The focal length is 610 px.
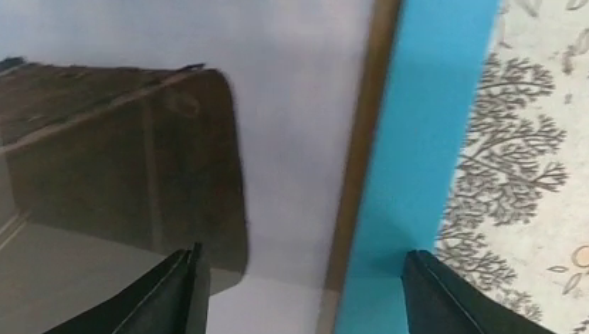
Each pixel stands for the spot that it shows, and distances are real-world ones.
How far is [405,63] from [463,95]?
0.051ft

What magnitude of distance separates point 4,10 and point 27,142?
0.107 feet

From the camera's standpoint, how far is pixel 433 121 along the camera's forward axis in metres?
0.14

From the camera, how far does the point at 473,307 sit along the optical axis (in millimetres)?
100

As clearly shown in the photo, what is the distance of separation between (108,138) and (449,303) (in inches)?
3.68

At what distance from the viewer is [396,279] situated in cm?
15.9

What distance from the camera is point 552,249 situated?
0.17m

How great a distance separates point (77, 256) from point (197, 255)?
1.80 inches

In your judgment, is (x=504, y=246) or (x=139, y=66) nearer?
(x=139, y=66)

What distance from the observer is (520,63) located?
15.0 cm

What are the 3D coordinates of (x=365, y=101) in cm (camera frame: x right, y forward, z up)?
(1.7, 14.6, 1.6)

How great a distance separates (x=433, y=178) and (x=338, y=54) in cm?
3.7

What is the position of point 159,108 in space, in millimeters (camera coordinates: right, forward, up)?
(-32, 149, 14)

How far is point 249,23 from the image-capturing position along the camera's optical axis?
5.54 inches

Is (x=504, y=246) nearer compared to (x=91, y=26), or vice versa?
(x=91, y=26)

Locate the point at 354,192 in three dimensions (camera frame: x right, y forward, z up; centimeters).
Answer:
(1.5, 15.4, -0.6)

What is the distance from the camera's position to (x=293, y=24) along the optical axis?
0.460ft

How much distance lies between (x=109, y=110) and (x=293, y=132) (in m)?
0.04

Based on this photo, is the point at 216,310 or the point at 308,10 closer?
the point at 308,10

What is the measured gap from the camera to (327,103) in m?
0.15

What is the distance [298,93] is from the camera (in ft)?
0.48
